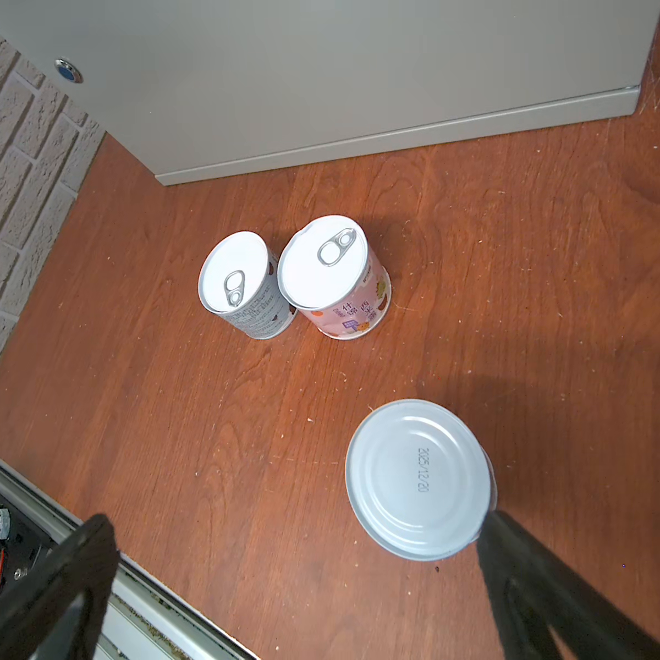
end effector tip to the pink can located at 334,280 distance (cm) = 19.4
the white-ended can located at 238,287 distance (gripper tips) (cm) = 24.2
